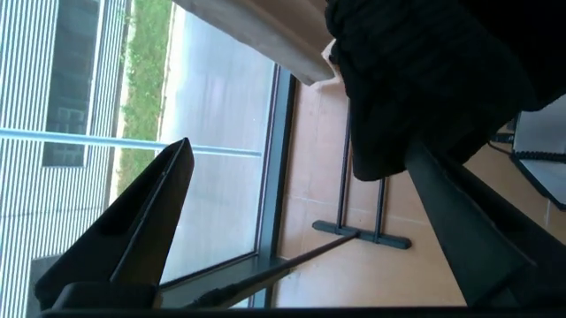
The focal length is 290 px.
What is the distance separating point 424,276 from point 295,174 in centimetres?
66.5

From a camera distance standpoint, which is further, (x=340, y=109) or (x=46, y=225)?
(x=340, y=109)

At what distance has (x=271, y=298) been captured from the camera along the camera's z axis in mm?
1422

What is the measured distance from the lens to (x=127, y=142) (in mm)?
915

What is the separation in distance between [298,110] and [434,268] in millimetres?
852

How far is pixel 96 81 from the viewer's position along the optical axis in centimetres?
81.7

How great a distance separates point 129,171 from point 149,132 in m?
0.147

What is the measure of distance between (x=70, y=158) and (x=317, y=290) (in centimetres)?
107.5

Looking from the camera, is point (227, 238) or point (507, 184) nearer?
point (507, 184)

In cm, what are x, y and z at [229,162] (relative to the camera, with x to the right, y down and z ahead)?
(-23.9, 1.8, 132.1)

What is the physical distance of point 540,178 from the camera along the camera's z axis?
31.48 inches

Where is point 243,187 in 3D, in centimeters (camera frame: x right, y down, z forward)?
(-18.6, 14.5, 141.1)

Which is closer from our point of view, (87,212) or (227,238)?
(87,212)

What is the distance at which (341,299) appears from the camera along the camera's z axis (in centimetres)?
121.9

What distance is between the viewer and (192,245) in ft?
3.852

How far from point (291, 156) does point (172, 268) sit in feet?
2.286

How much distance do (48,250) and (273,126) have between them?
95.4cm

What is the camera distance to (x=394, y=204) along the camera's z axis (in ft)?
3.653

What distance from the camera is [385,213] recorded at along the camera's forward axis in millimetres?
1130

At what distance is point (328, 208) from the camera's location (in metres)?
1.266

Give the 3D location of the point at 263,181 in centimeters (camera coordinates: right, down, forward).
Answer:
(-8.7, 11.6, 142.7)
